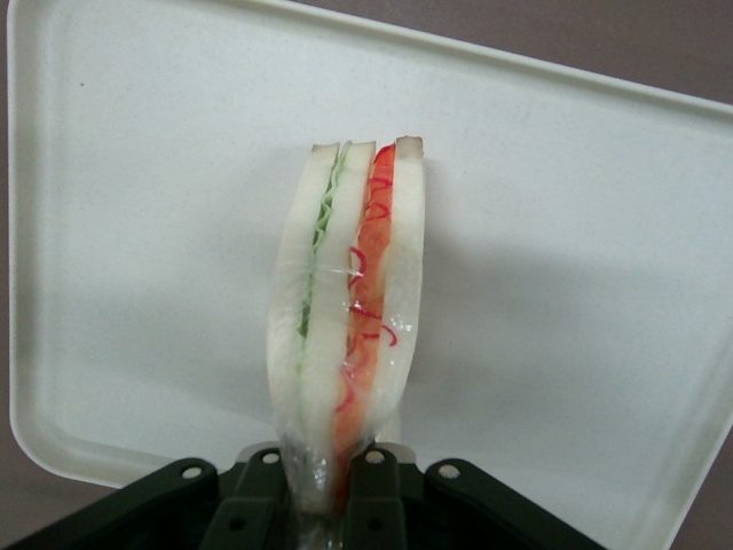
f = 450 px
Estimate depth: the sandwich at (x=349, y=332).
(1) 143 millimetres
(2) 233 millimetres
1
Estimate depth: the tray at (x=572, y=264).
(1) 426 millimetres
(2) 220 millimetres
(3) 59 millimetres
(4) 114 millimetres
2
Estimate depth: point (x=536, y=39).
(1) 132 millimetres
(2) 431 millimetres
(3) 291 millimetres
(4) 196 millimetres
4
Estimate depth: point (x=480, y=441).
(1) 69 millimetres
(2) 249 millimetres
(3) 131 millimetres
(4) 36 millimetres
2
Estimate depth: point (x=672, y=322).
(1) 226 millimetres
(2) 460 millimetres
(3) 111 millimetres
1
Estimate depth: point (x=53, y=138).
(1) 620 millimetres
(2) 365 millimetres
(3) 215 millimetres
3
